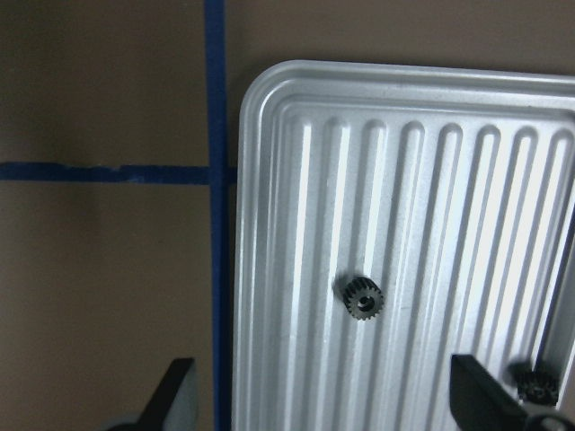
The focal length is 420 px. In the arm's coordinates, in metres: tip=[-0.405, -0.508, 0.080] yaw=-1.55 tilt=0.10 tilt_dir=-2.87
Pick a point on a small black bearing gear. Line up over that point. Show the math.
Small black bearing gear: at (363, 299)
Going straight down, the gripper lands at: (306, 285)
Error right in the image: about 0.032 m
Error up in the image: about -0.007 m
Image right, in the arm's axes = (cos(yaw), sin(yaw)) = (cos(-1.55), sin(-1.55)) = (0.021, -1.000)
Image up, in the arm's axes = (-sin(yaw), cos(yaw)) = (1.000, 0.021)
Move = error right * image right + error up * image up = 0.032 * (0.021, -1.000) + (-0.007) * (1.000, 0.021) = (-0.006, -0.032) m
Goal = tip + move = (-0.405, -0.508) + (-0.006, -0.032) = (-0.411, -0.540) m
Distance to move = sqrt((-0.006)^2 + (-0.032)^2) = 0.033 m
Already lined up (within 0.02 m)? 0.033 >= 0.02, so no
